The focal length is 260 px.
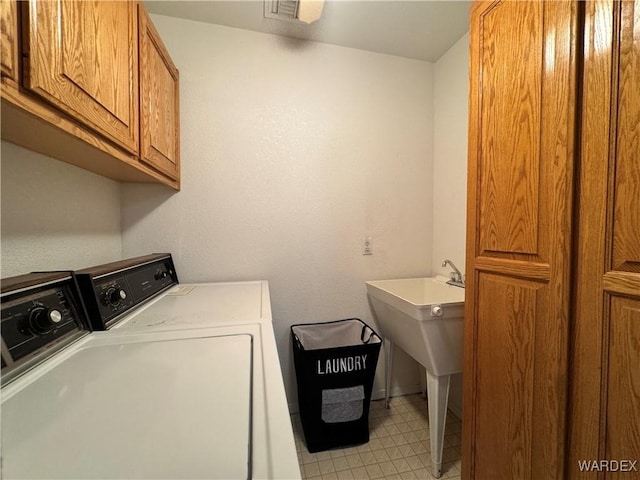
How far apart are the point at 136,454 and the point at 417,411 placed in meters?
1.91

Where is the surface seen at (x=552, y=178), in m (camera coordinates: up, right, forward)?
(0.19, 0.73, 0.82)

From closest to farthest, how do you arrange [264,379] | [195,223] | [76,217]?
[264,379]
[76,217]
[195,223]

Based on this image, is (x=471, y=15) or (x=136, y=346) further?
(x=471, y=15)

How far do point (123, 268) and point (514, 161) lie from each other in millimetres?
1578

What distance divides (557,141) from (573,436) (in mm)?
903

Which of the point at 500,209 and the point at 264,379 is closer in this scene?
the point at 264,379

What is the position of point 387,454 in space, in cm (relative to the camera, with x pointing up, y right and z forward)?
(-119, 38, 146)

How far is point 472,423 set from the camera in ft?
3.73

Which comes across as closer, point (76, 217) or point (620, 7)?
point (620, 7)

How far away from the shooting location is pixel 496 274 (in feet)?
3.39

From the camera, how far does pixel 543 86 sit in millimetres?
850

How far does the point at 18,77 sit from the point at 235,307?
0.87 meters

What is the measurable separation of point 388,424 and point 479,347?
0.96m

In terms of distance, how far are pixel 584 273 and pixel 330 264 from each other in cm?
128

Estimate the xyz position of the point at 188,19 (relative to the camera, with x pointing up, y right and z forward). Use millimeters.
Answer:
(1332, -795, 1582)

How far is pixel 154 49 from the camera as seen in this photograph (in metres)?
1.22

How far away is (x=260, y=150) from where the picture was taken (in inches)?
67.5

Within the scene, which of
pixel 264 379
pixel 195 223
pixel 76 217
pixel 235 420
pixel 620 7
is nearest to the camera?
pixel 235 420

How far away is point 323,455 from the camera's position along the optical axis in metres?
1.47

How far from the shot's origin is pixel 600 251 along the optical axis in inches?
28.8

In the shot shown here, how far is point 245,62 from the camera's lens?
1678mm

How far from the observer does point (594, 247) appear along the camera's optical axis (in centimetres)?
74
